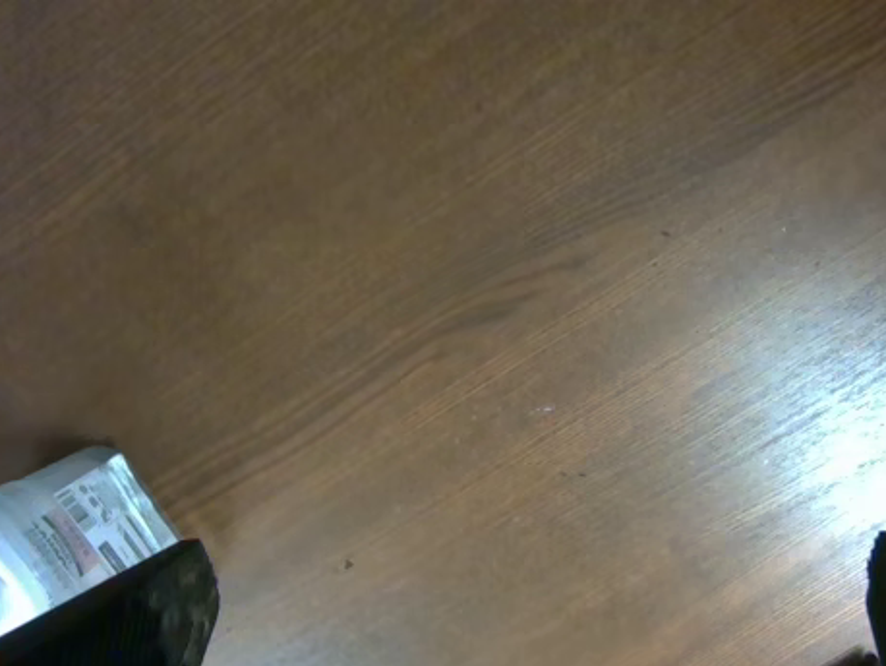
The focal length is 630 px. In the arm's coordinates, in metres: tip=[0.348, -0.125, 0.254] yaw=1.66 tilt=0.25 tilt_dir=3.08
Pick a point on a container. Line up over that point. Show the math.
Container: at (24, 543)
Going straight down, the gripper lands at: (503, 325)
Error right in the image ≈ -0.210 m
Error up in the image ≈ -0.083 m
Image right, in the arm's axes = (cos(yaw), sin(yaw)) = (cos(1.66), sin(1.66)) = (-0.089, 0.996)
Image up, in the arm's axes = (-sin(yaw), cos(yaw)) = (-0.996, -0.089)
Move = error right × image right + error up × image up = -0.210 × (-0.089, 0.996) + (-0.083) × (-0.996, -0.089) = (0.101, -0.202) m
Target = tip + move = (0.348, -0.125) + (0.101, -0.202) = (0.449, -0.327) m
Length of the move = √(0.101² + (-0.202)²) = 0.226 m
Already lined up (within 0.02 m)? 0.226 ≥ 0.02, so no
